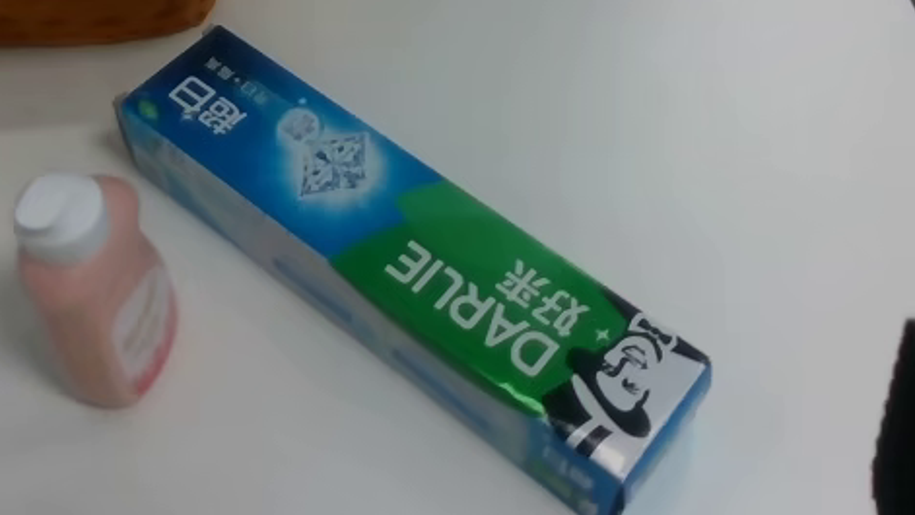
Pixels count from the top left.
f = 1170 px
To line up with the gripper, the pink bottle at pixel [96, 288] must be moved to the right in this image.
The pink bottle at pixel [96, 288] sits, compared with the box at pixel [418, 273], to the left in the photo.
